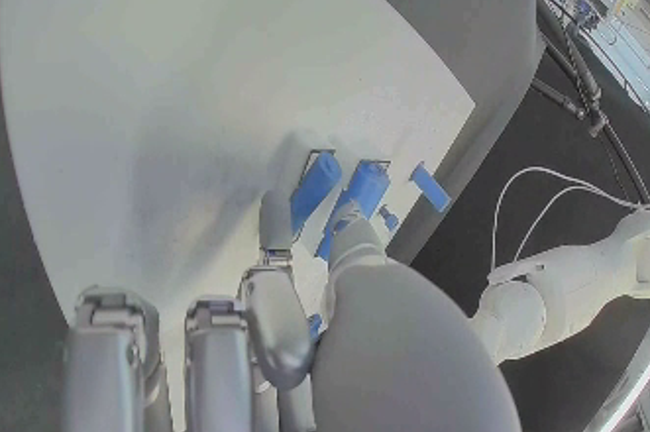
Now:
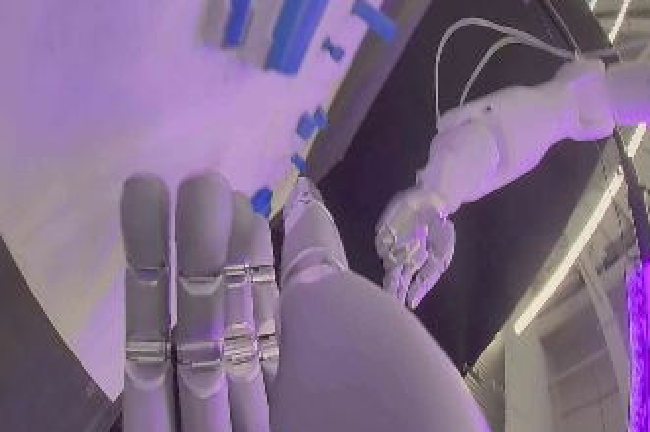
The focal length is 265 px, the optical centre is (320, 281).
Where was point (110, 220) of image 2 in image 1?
[172, 351]
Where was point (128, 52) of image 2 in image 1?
[195, 254]
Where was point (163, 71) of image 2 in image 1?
[225, 262]
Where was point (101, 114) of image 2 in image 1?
[171, 293]
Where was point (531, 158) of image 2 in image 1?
[582, 318]
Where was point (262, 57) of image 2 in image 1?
[313, 248]
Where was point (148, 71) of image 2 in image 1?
[211, 264]
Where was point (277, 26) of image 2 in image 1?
[327, 226]
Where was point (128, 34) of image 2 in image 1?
[195, 243]
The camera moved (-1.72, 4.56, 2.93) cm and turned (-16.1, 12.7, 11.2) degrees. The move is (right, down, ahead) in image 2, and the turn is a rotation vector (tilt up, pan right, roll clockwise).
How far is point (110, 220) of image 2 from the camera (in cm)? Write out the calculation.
Match in image 1: (172, 351)
Lens distortion: too large to triangulate
Estimated depth ≈ 12.0 cm
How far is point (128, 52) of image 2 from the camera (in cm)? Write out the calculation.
Match in image 1: (195, 254)
Lens distortion: too large to triangulate
Estimated depth ≈ 7.5 cm
